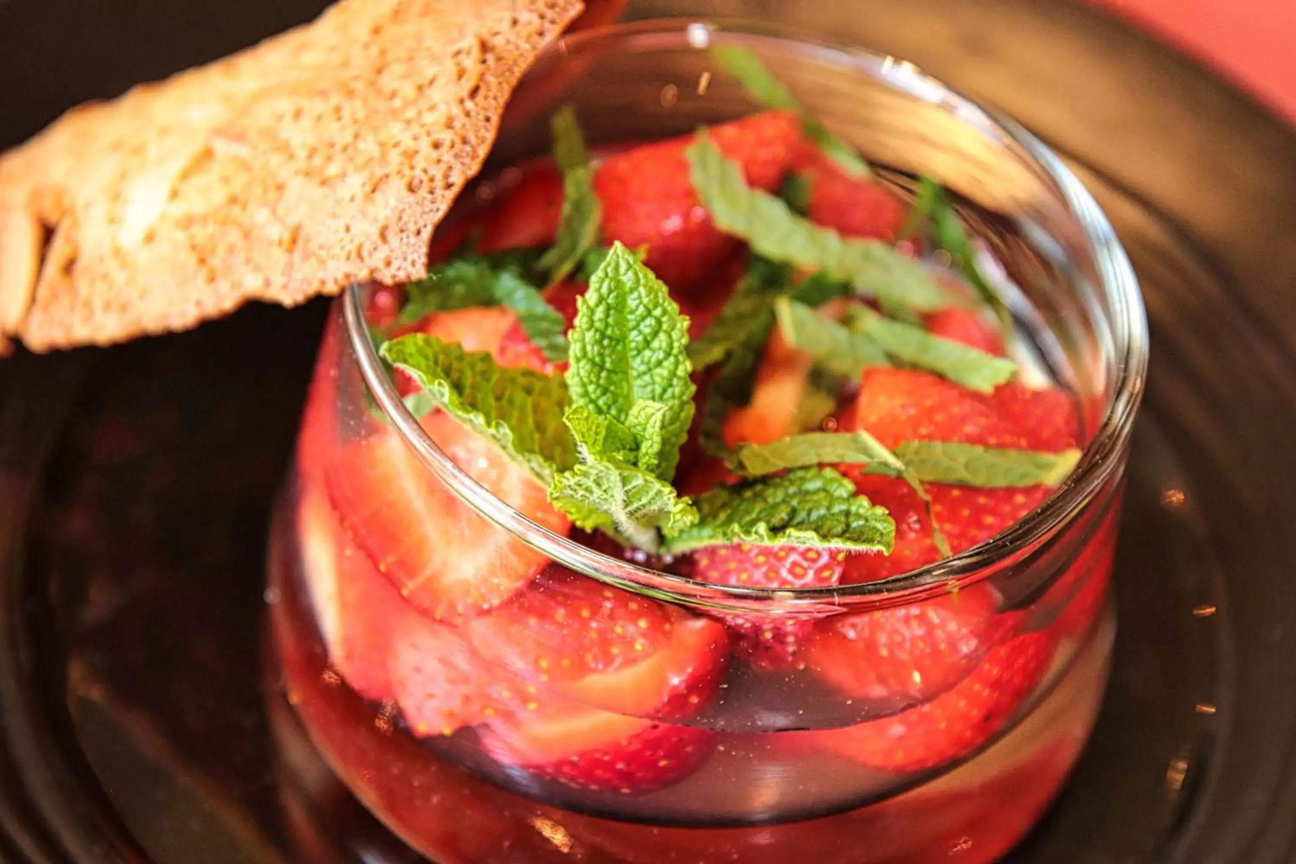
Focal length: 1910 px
(1) Width of the glass bowl rim please. I need it in meters. Digits only.
Solution: 0.074
